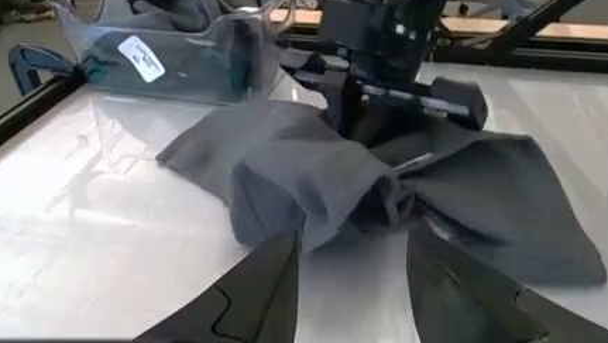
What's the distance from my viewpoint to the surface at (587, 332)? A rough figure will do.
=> 2 inches
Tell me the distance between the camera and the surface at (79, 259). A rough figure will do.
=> 13 inches
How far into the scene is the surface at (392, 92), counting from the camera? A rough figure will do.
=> 14 inches
